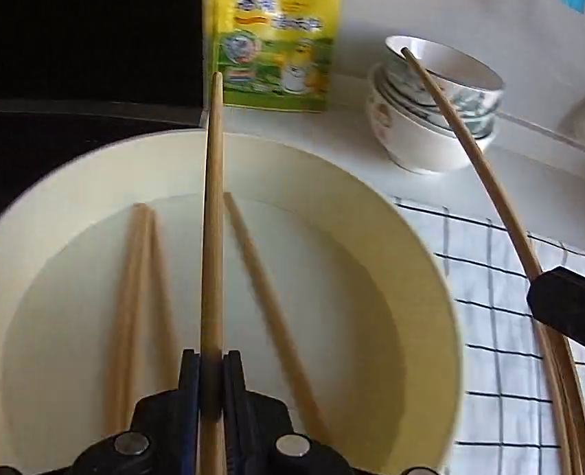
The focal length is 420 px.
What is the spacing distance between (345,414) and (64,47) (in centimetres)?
41.8

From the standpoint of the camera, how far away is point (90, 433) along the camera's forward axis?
0.201 metres

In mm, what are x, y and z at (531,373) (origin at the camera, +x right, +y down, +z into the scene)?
(209, 109, 303)

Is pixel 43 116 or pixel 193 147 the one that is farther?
pixel 43 116

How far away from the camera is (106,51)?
0.361m

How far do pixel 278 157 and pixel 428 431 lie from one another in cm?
20.5

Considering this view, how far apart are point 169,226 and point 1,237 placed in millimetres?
122

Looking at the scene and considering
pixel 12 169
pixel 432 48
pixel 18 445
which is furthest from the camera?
pixel 432 48

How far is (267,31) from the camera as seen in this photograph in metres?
0.399

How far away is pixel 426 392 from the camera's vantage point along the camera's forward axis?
9.06 inches

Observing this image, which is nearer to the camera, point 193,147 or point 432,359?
point 432,359

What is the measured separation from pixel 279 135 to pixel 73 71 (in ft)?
0.760

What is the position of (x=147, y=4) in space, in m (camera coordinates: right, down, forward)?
(-0.121, -0.215, 0.324)

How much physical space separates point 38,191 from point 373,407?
254mm

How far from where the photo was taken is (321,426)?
0.230 meters

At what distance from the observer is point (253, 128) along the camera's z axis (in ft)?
1.418

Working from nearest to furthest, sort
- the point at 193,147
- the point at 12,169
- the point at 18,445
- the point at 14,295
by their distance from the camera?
the point at 18,445
the point at 14,295
the point at 193,147
the point at 12,169

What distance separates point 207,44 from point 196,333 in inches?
10.91

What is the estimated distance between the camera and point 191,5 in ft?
1.072

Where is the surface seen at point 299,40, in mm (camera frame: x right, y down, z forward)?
(14, -205, 405)

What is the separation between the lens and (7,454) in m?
0.173

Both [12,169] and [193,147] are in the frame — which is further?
[12,169]

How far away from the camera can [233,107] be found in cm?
44.8
